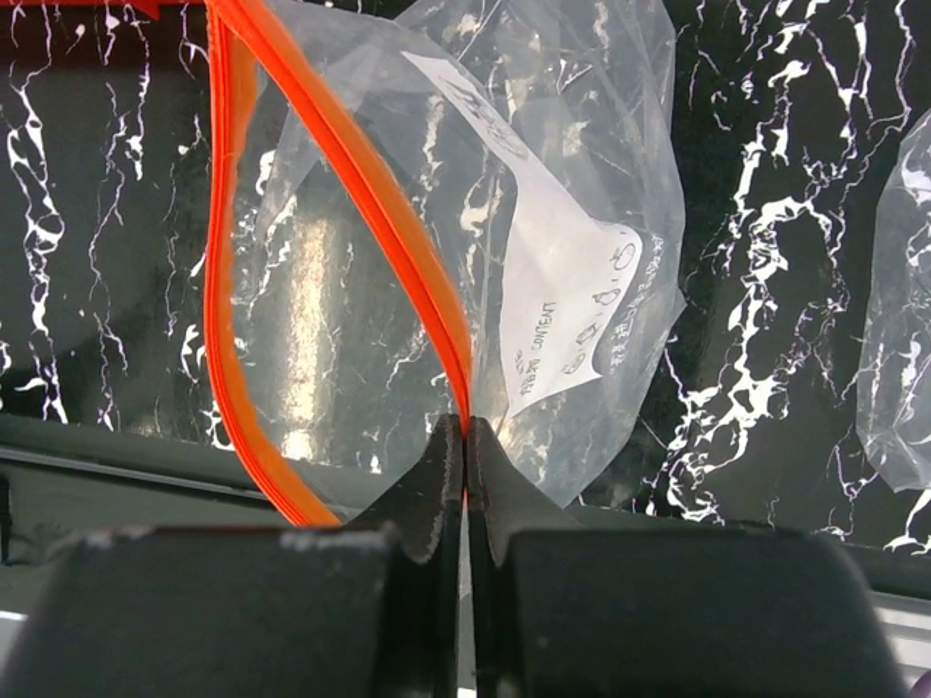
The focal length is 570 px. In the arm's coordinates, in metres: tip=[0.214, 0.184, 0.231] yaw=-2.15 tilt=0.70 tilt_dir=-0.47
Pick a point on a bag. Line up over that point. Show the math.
Bag: pixel (893, 381)
Spot straight below the gripper: (499, 326)
Error right in the image ≈ 0.250 m
Error up in the image ≈ -0.035 m
Image right, in the arm's axes = (cos(yaw), sin(yaw)) = (cos(-2.15), sin(-2.15)) = (-0.547, -0.837)
Image up, in the arm's axes = (-sin(yaw), cos(yaw)) = (0.837, -0.547)
Move = error right · image right + error up · image up = 0.250 · (-0.547, -0.837) + (-0.035) · (0.837, -0.547) = (-0.166, -0.190) m
New position = tip + move = (0.214, 0.184) + (-0.166, -0.190) = (0.048, -0.006) m
Distance to move = √((-0.166)² + (-0.190)²) = 0.252 m
Lined up to begin with (within 0.02 m)? 0.252 ≥ 0.02, so no
